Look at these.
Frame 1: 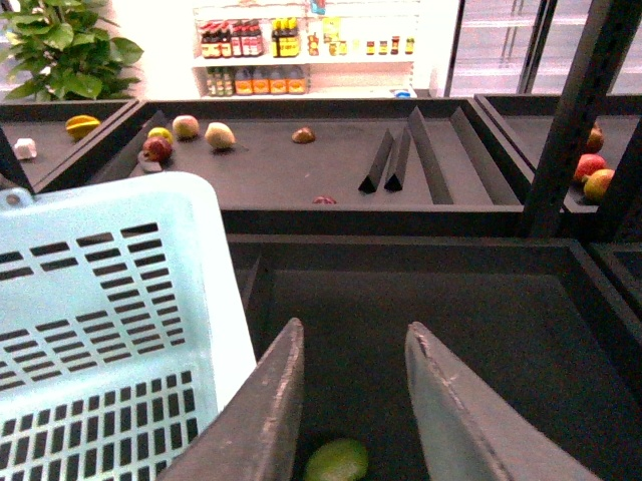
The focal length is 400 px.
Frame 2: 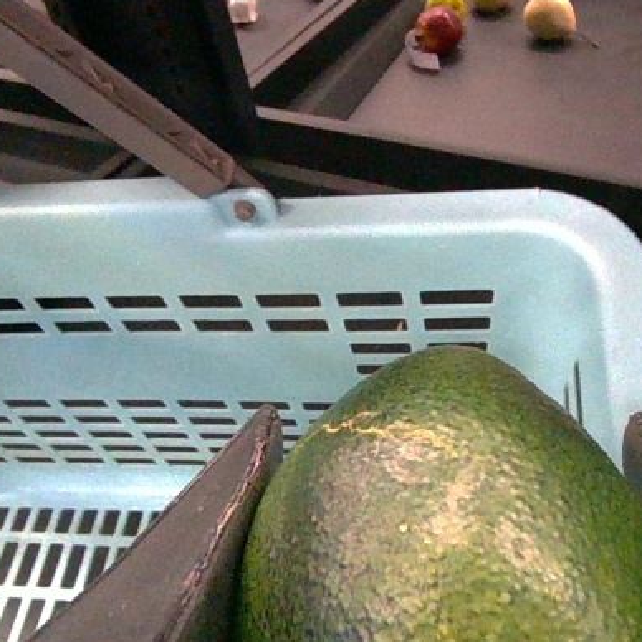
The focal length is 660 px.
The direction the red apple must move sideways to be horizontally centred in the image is left.
